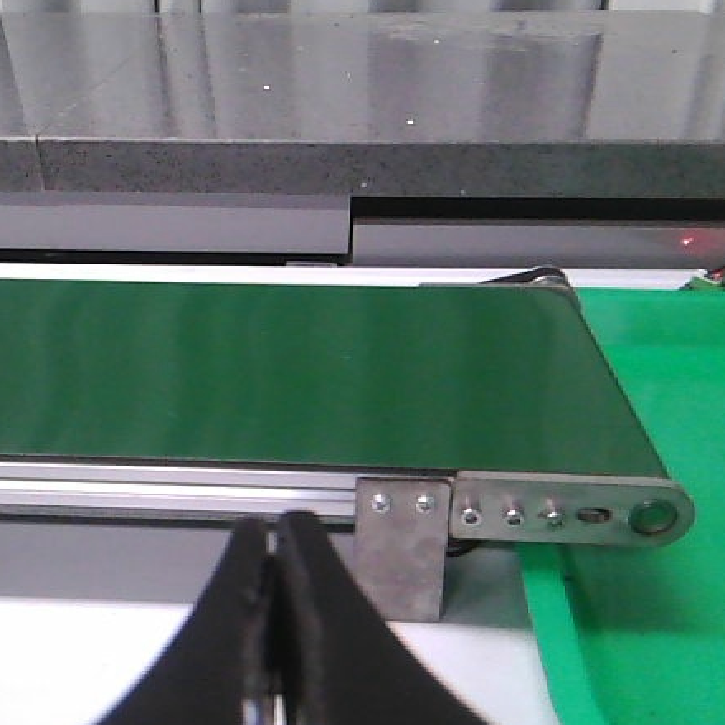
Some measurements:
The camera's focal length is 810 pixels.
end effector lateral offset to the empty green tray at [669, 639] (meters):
0.145 to the right
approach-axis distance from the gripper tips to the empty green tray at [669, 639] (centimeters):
14.4
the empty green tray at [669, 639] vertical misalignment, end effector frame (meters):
0.132 down
